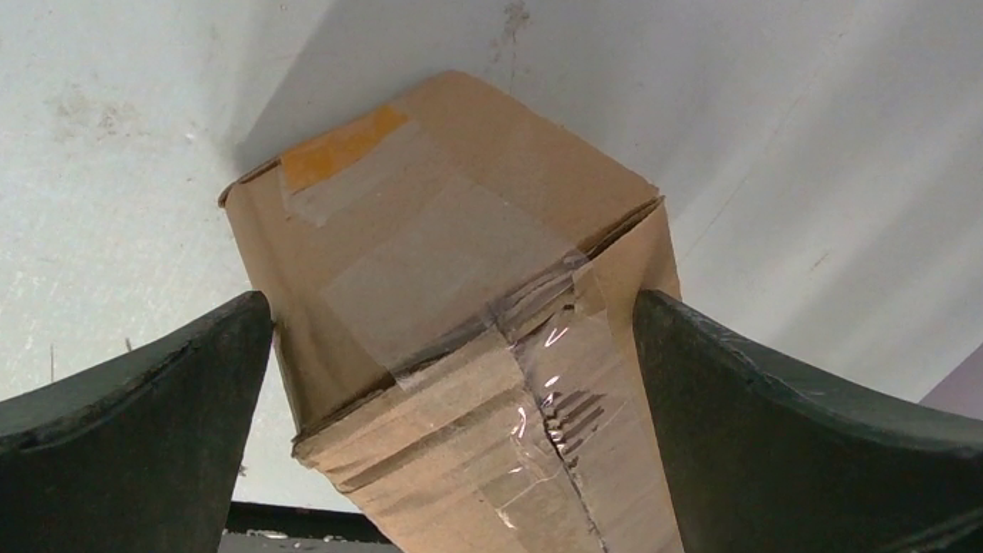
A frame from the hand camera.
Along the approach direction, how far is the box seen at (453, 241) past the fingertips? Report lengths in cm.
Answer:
Around 0.7 cm forward.
